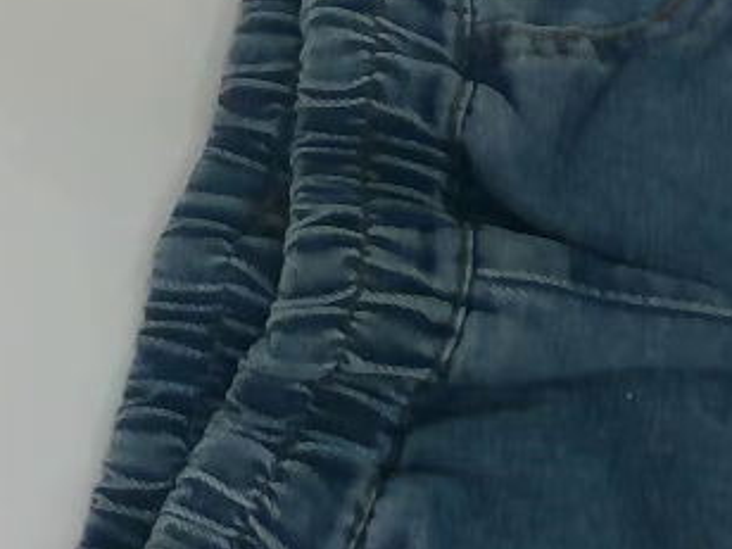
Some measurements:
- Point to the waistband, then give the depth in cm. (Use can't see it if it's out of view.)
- 305,364, 32.5cm
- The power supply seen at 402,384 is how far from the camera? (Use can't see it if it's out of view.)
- can't see it
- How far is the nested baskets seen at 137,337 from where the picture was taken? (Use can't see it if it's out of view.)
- can't see it
